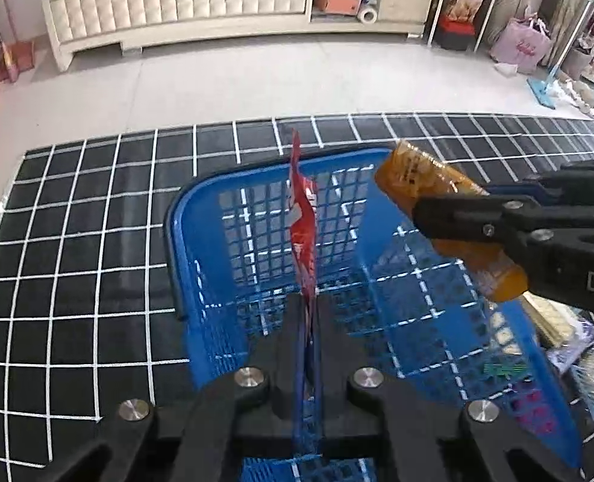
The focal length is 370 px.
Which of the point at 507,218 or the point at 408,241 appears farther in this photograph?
the point at 408,241

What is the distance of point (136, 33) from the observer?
4.034 feet

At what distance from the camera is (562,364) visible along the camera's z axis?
0.864 ft

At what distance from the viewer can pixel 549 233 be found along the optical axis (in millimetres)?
89

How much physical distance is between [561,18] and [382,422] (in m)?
2.22

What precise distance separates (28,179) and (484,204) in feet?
1.58

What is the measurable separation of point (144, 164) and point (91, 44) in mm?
1289

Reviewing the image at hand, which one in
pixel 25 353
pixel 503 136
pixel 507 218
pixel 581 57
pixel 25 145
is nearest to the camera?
pixel 507 218

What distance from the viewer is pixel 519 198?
0.12 meters

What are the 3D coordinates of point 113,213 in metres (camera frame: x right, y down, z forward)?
(-0.194, -0.025, 0.355)

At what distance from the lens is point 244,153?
0.41m

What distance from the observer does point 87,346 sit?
0.905 feet

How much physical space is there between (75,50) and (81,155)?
4.158 ft

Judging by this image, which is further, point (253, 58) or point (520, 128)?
point (253, 58)

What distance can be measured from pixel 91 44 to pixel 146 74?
1.115 ft

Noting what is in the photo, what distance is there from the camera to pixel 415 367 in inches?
11.28

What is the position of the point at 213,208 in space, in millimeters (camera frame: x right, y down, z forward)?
(-53, -20, 232)

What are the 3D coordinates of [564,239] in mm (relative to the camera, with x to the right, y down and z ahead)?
(72, 1, 80)

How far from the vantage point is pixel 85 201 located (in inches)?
14.18

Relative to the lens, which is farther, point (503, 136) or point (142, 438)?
point (503, 136)

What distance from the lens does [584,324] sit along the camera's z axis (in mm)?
286

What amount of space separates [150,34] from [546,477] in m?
1.63

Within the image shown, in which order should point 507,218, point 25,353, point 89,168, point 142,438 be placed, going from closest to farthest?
point 142,438 → point 507,218 → point 25,353 → point 89,168
